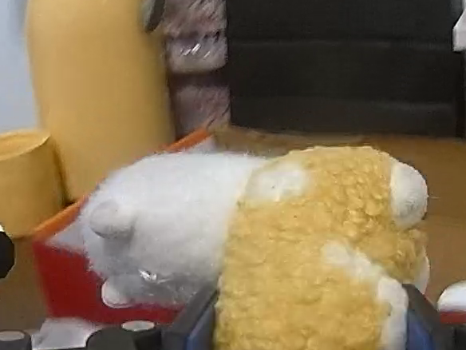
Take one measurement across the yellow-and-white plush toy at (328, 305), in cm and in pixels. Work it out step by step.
True size ≈ 4.1 cm
Endpoints: (219, 294), (405, 314)
Size in pixels = √((405 - 219)² + (314 - 294)²) = 187 px
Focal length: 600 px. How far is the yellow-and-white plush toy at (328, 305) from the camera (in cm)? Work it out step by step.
Distance from the camera = focal length × true size / size in pixels = 600 × 4.1 / 187 = 13.2 cm
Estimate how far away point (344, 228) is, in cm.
13.6
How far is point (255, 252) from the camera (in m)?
0.133
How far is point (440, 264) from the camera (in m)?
0.412
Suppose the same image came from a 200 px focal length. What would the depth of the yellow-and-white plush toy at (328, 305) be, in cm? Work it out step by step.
Distance from the camera = focal length × true size / size in pixels = 200 × 4.1 / 187 = 4.4 cm
